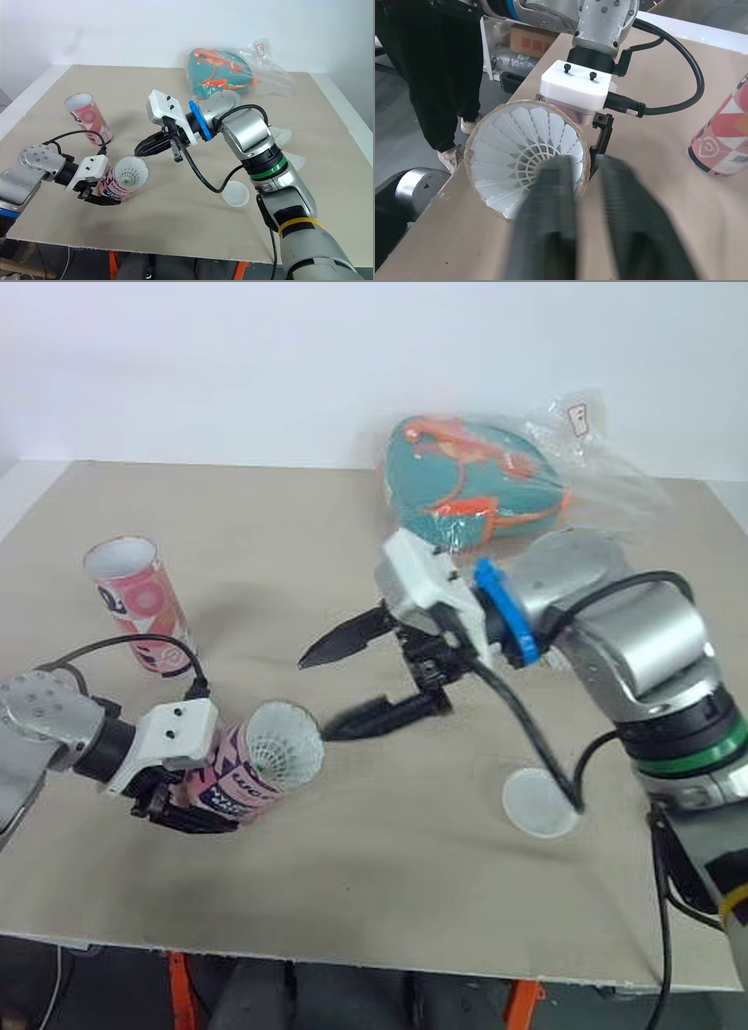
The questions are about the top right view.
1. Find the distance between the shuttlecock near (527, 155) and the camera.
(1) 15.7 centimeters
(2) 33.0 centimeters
(1) 15.7 centimeters
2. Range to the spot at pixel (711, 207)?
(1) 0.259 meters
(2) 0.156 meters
(1) 0.259 meters
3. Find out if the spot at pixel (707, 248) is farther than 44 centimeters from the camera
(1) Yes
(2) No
(2) No
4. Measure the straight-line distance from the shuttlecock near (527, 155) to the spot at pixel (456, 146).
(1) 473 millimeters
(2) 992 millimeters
(2) 992 millimeters
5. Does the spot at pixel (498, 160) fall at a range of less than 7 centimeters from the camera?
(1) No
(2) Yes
(1) No
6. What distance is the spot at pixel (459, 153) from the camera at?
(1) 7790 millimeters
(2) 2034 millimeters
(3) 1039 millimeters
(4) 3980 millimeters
(3) 1039 millimeters
